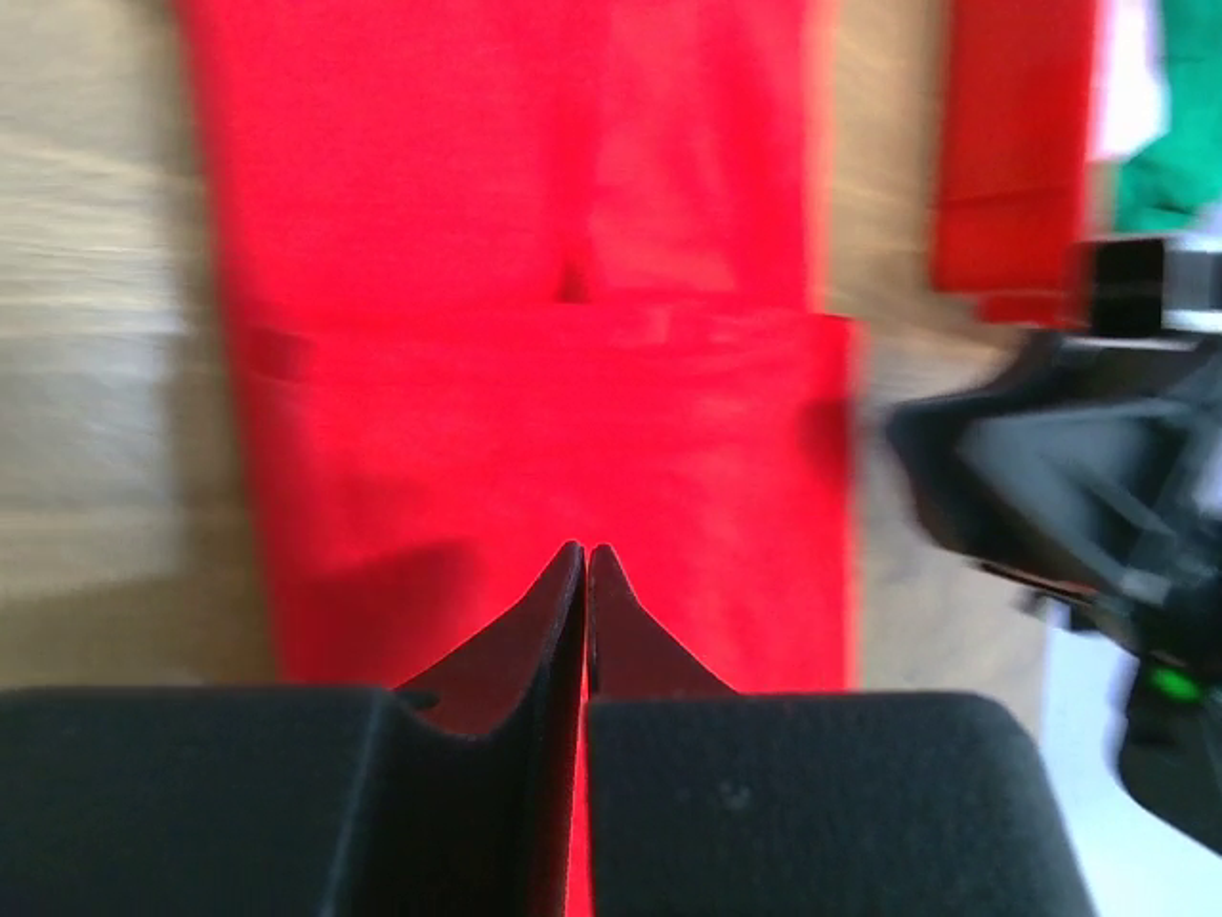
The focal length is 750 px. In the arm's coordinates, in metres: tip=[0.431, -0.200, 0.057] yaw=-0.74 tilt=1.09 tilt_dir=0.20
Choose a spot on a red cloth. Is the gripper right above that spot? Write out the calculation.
Red cloth: pixel (440, 172)
Where the gripper would land: (495, 545)
Error right in the image ≈ -0.008 m
Error up in the image ≈ 0.081 m
Image right, in the arm's axes = (cos(yaw), sin(yaw)) = (cos(-0.74), sin(-0.74)) = (0.738, -0.674)
Image up, in the arm's axes = (-sin(yaw), cos(yaw)) = (0.674, 0.738)
Move = error right × image right + error up × image up = -0.008 × (0.738, -0.674) + 0.081 × (0.674, 0.738) = (0.049, 0.065) m
Goal = tip + move = (0.431, -0.200) + (0.049, 0.065) = (0.480, -0.135) m
Length of the move = √(0.049² + 0.065²) = 0.081 m
Lined up (within 0.02 m)? 0.081 ≥ 0.02, so no
